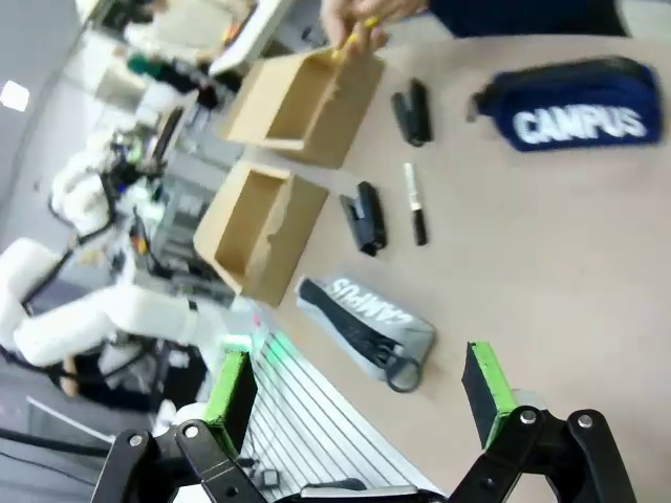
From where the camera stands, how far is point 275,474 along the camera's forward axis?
0.777 meters

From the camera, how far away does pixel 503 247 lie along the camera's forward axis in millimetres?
408

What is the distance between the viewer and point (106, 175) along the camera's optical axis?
85.5 centimetres

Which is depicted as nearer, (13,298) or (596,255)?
(596,255)

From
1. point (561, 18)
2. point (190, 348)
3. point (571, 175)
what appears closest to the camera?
point (571, 175)

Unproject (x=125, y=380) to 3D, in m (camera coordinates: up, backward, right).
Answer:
(-0.974, -2.628, -1.684)

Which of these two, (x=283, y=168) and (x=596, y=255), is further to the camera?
(x=283, y=168)

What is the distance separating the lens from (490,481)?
0.235 feet

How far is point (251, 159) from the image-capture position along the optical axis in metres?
1.031

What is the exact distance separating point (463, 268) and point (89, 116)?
20.383ft

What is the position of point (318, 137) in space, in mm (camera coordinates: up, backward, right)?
(214, -651, -31)

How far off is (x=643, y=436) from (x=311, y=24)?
10.204 ft

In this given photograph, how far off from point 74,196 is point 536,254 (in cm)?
105.8

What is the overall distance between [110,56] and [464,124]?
6.327 m

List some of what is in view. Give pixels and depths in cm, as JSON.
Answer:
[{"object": "pencil case", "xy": [361, 325], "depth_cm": 42.3}]

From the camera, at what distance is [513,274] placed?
0.391 m

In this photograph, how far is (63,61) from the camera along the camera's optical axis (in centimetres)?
418.0

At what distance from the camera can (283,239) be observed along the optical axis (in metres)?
0.670
